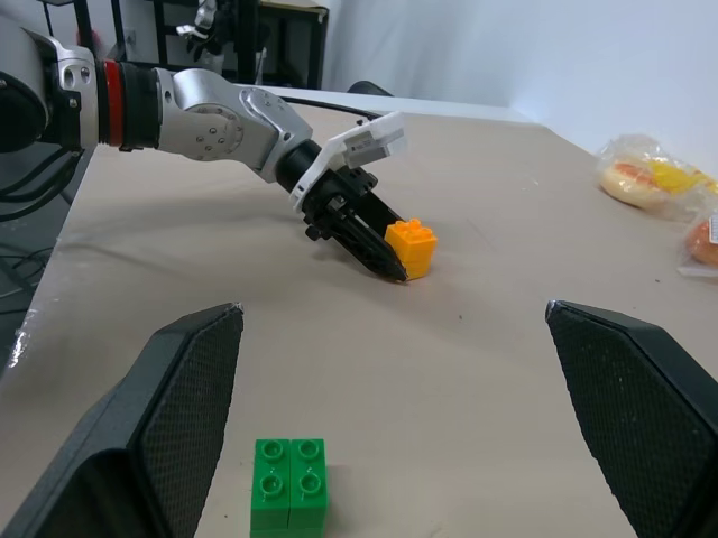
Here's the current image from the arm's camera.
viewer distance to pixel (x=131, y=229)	35.8 cm
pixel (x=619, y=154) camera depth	64.9 cm
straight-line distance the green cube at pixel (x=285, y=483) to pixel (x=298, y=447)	1.6 cm
